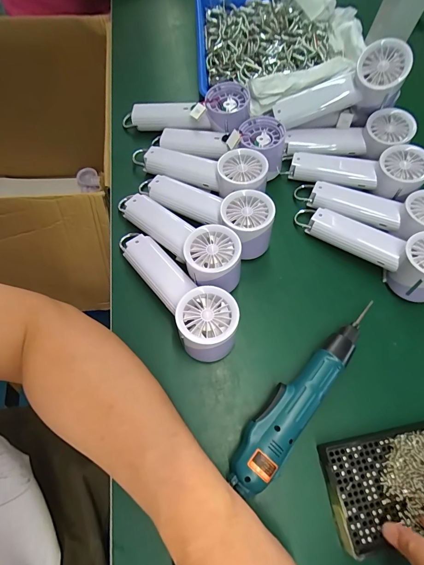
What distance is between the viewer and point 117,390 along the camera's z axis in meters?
0.268

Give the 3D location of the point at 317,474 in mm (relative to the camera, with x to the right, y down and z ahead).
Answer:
(110, 200, 318)

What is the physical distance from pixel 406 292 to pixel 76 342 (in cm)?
37.0

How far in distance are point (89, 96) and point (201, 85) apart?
1.166 ft

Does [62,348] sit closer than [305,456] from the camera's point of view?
Yes

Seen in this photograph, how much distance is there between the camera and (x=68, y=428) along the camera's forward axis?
0.267 m

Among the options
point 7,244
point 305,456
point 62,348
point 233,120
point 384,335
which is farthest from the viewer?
point 7,244

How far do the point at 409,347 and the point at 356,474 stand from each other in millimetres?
157

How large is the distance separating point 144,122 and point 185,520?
0.483m

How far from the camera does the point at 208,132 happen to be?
0.439 metres

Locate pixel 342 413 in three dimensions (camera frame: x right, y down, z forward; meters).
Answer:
(0.143, 0.144, 0.336)

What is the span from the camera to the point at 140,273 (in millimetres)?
356

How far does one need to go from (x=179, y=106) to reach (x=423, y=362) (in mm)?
469

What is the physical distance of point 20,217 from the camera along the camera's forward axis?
17.52 inches

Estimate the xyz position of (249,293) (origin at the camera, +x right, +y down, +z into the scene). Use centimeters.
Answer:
(4.6, 1.4, 38.2)

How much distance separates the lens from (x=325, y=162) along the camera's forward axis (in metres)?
0.438

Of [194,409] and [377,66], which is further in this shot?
[377,66]

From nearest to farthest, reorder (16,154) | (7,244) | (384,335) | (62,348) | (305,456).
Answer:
(62,348)
(305,456)
(384,335)
(7,244)
(16,154)

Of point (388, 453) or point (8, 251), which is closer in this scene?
point (388, 453)

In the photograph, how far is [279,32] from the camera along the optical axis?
52.0 centimetres

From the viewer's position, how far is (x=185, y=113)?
44.4 centimetres

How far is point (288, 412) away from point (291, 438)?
23 millimetres

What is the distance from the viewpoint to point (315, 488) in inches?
12.34
